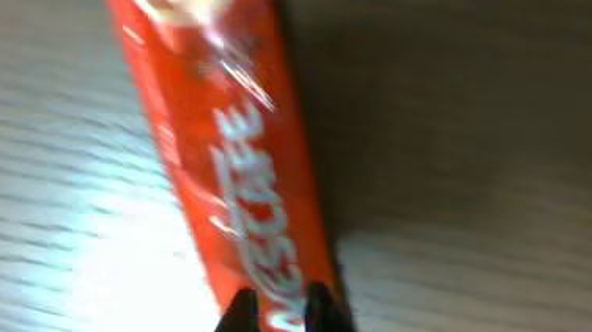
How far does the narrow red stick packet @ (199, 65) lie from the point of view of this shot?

Depth: 10 centimetres.

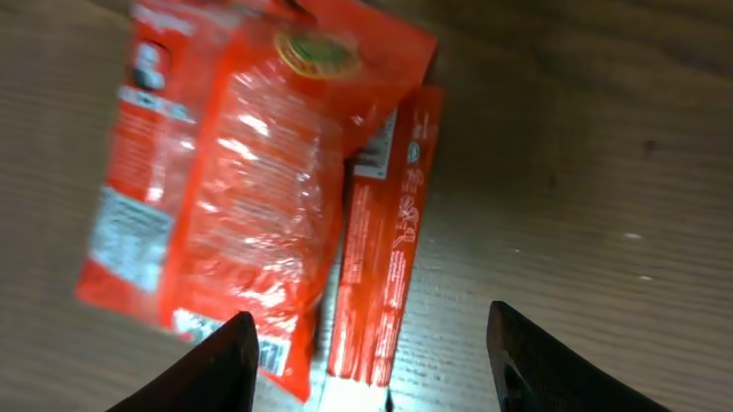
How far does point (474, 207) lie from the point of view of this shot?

Depth: 15 centimetres.

